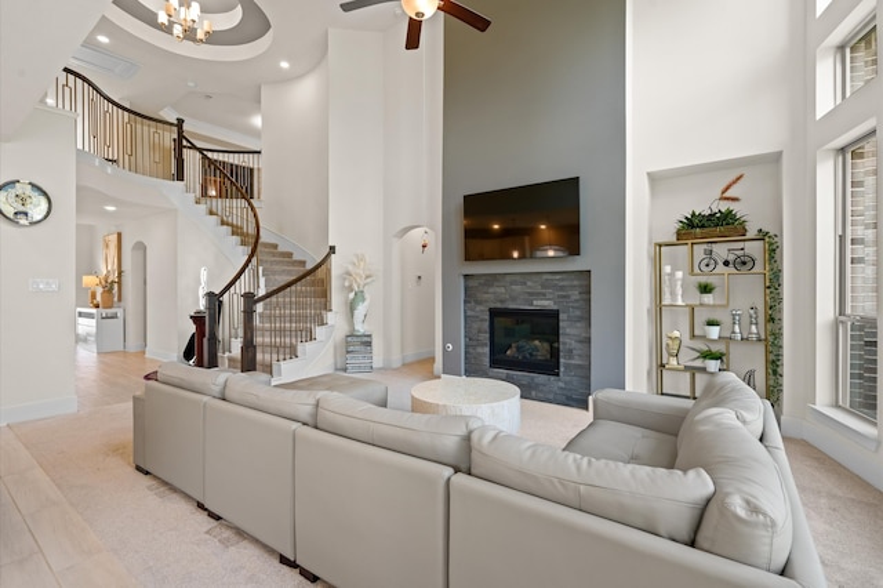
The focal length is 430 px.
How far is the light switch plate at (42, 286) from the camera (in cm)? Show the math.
Endpoints: (29, 285), (58, 285)
Physical span ≈ 29.1 cm
Span in the image = 58 - 29 = 29 px
Depth = focal length · physical span / span in the image = 430 · 29.1 / 29 = 431.5 cm
